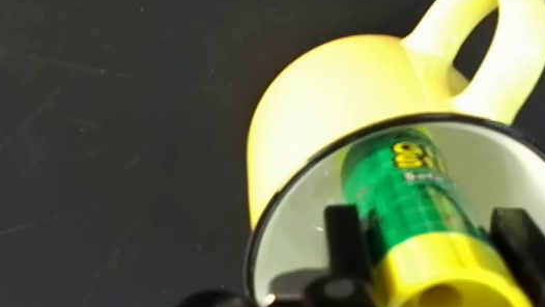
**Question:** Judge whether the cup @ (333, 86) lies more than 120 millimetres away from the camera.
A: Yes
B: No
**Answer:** A

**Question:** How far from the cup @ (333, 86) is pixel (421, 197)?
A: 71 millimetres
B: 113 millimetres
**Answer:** A

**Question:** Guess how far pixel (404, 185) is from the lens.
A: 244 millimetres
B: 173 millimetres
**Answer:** B

